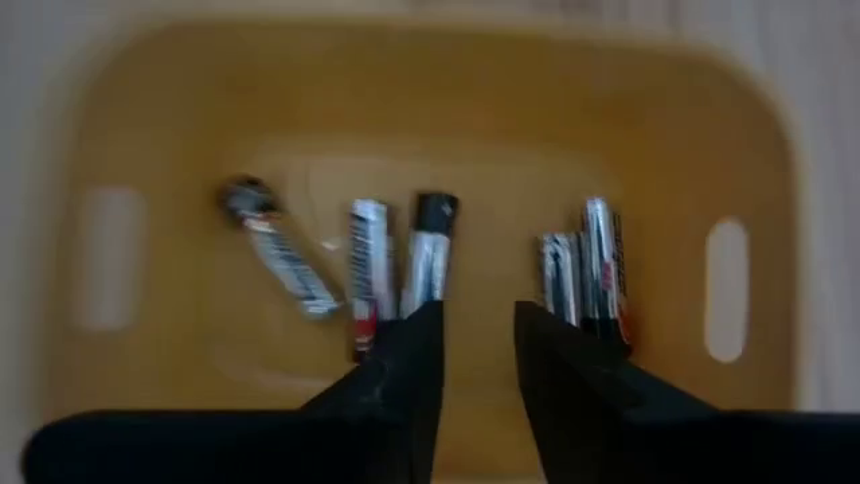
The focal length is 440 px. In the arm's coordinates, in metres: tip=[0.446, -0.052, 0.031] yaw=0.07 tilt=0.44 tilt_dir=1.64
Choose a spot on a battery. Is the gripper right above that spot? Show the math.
Battery: at (371, 250)
Going straight down, the gripper lands at: (466, 309)
Offset right in the image ≈ -0.030 m
Offset up in the image ≈ 0.018 m
Image right, in the arm's axes = (cos(yaw), sin(yaw)) = (cos(0.07), sin(0.07)) = (0.998, 0.070)
Image up, in the arm's axes = (-sin(yaw), cos(yaw)) = (-0.070, 0.998)
Move = offset right · image right + offset up · image up = -0.030 · (0.998, 0.070) + 0.018 · (-0.070, 0.998) = (-0.031, 0.016) m
Goal = tip + move = (0.446, -0.052) + (-0.031, 0.016) = (0.415, -0.036) m
Distance to move = √((-0.031)² + 0.016²) = 0.035 m
Lined up (within 0.02 m)? 0.035 ≥ 0.02, so no
